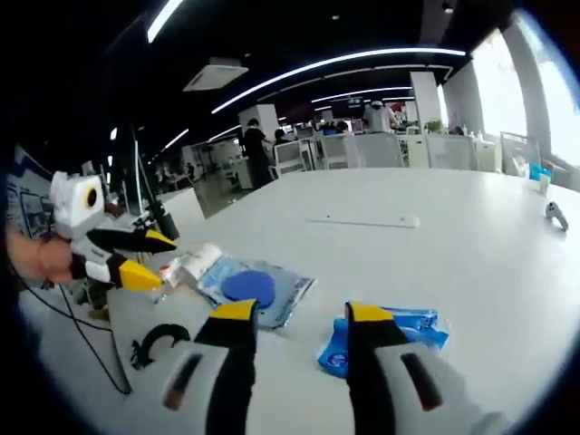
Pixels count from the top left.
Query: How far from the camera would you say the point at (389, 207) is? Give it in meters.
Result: 0.49 meters
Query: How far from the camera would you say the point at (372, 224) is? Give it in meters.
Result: 0.43 meters
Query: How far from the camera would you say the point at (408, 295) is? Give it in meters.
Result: 0.23 meters
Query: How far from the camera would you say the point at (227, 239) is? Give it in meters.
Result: 0.52 meters
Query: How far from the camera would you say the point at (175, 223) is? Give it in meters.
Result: 1.74 meters
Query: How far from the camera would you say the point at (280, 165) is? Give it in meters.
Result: 2.88 meters
